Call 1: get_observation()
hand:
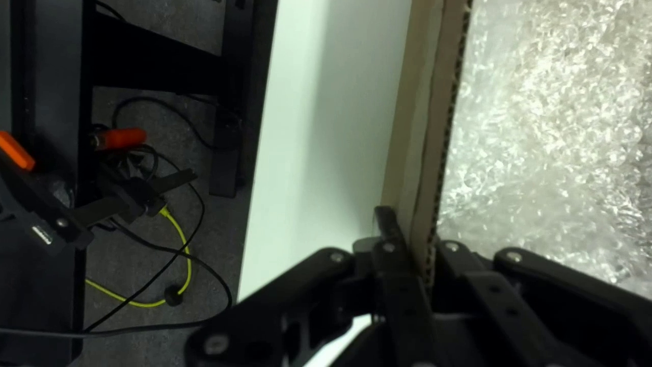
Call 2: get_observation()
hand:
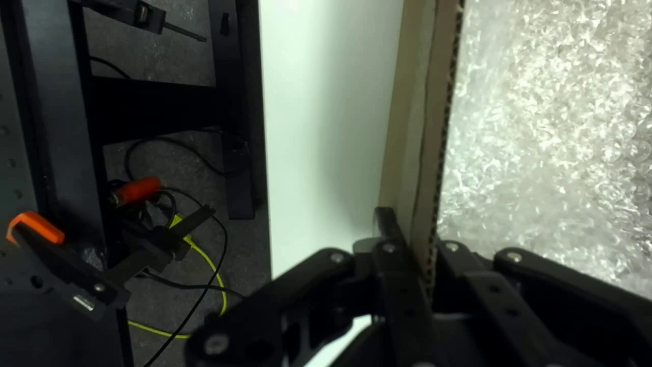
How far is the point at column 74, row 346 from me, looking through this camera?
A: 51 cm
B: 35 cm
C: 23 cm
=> B
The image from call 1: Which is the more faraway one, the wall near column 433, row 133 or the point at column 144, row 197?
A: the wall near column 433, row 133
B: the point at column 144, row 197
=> B
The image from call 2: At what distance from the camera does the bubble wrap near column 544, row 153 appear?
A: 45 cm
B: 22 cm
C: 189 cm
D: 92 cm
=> B
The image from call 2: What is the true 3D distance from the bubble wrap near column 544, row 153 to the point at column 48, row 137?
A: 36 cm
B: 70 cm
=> A
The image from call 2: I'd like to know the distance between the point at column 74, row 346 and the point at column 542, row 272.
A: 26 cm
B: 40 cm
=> B
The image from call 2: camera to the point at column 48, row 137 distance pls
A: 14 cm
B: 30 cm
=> B
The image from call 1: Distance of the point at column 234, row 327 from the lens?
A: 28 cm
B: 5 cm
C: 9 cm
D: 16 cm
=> C
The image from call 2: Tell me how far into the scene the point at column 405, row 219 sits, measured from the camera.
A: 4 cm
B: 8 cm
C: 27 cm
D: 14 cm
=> D
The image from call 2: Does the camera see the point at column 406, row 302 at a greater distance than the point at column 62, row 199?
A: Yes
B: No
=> B
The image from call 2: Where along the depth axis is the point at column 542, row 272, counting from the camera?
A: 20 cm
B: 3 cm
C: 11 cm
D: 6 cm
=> C
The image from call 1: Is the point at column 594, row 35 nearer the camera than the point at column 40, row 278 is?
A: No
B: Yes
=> B
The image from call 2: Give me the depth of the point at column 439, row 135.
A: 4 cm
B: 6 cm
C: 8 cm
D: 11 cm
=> D
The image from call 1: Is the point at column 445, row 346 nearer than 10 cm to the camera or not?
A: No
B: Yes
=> B
